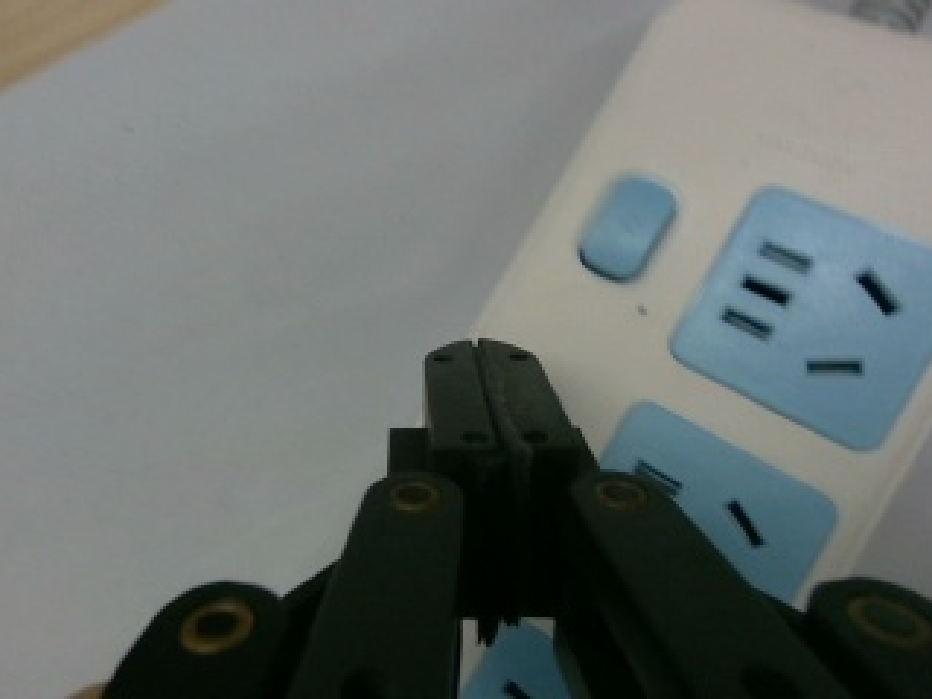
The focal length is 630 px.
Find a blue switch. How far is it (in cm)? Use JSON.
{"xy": [627, 225], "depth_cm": 11.0}
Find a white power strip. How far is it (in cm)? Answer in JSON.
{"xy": [779, 249], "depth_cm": 10.3}
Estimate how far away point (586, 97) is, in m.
0.151
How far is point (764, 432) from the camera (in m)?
0.099
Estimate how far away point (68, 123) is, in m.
0.202
